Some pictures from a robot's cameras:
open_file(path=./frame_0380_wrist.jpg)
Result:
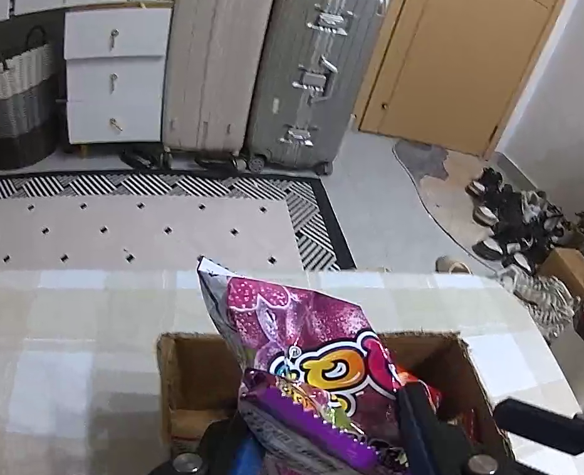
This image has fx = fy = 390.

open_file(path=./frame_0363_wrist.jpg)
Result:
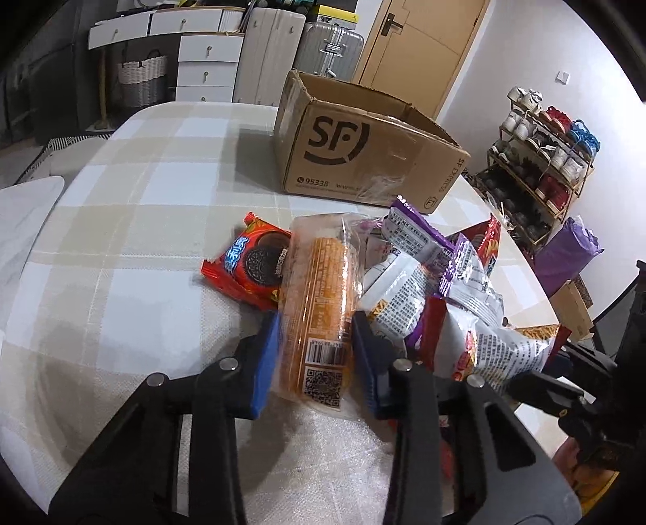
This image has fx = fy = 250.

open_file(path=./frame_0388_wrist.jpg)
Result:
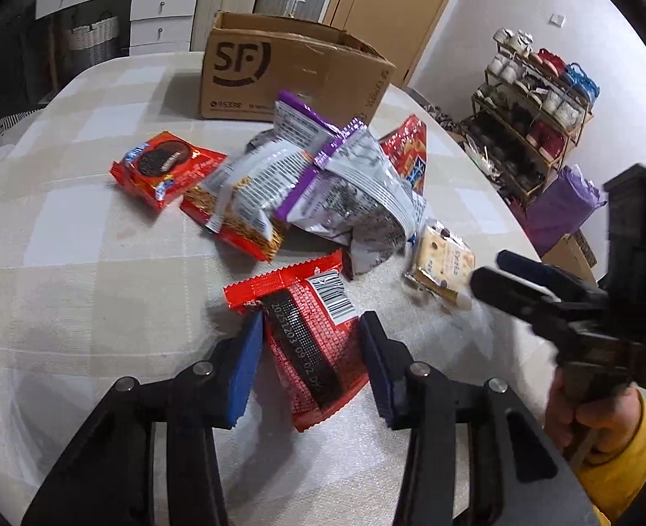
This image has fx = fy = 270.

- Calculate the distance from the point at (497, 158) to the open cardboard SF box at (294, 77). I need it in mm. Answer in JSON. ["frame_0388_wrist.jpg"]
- {"result_mm": 1869}
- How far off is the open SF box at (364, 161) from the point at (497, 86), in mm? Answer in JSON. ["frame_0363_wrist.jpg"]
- {"result_mm": 2812}
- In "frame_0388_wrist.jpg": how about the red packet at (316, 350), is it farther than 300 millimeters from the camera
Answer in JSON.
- {"result": false}
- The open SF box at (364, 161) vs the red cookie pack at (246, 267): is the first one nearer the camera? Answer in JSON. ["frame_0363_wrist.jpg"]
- {"result": false}
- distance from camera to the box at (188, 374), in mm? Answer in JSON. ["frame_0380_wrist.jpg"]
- {"result_mm": 264}
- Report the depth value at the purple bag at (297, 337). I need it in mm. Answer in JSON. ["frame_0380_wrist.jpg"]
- {"result_mm": 127}
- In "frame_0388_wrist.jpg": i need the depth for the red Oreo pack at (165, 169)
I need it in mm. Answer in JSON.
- {"result_mm": 178}
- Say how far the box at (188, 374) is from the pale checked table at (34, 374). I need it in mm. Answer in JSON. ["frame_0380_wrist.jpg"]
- {"result_mm": 178}
